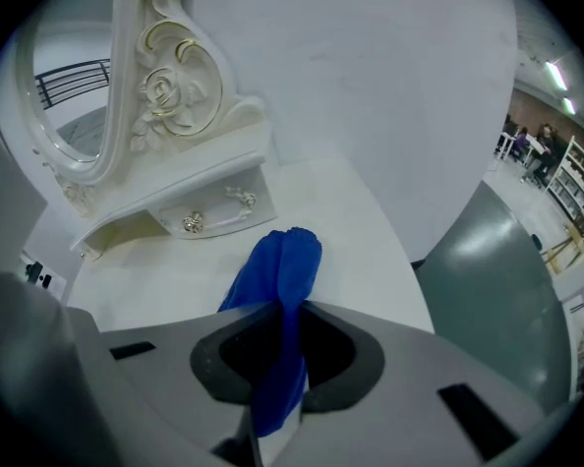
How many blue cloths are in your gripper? Just one
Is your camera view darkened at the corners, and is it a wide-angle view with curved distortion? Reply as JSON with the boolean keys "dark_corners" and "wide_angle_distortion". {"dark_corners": true, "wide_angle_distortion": true}
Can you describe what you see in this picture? My gripper is holding a blue cloth over the white top of an ornate dressing table with a mirror and a drawer, with a room and people visible in the background at the right.
What is the depth value of the tabletop at (346, 218)? 16.7 cm.
